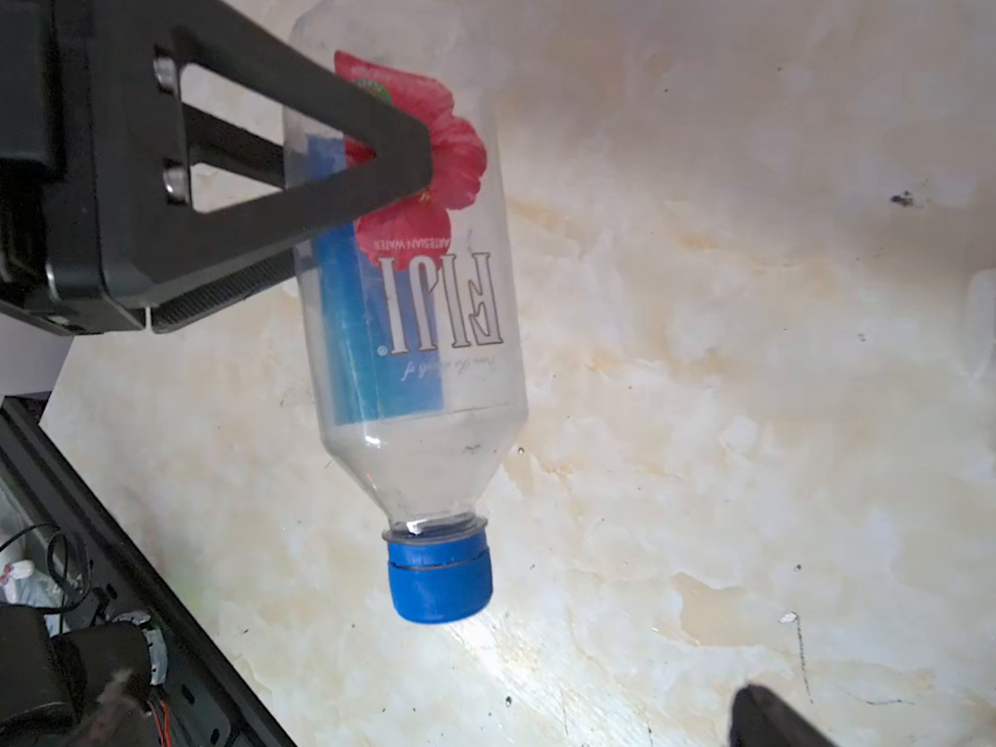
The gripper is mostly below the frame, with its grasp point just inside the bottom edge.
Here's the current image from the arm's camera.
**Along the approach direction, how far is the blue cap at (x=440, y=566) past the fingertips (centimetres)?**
6.4 cm

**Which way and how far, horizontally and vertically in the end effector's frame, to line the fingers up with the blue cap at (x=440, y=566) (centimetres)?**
0.3 cm right; 2.9 cm down

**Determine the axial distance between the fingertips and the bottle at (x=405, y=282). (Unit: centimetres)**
9.1 cm

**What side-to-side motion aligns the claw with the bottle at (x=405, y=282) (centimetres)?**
0.6 cm left

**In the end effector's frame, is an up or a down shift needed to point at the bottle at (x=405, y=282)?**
up

